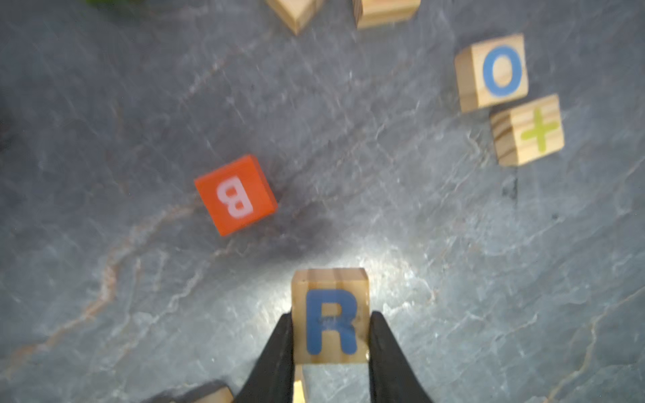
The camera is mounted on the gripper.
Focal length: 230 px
the surface at [244, 267] → the surface at [350, 385] length - 10.1 cm
the surface at [270, 313] depth from viewpoint - 13.7 cm
est. distance the surface at [214, 291] to the surface at [434, 328] - 14.2 cm
depth to the surface at [434, 328] - 15.0 cm
the surface at [152, 361] depth estimate - 13.2 cm
spatial distance the surface at [152, 361] to the surface at [394, 281] - 15.1 cm
depth reading for the surface at [214, 291] - 13.1 cm
sensor-to-surface at [394, 281] distance - 14.3 cm
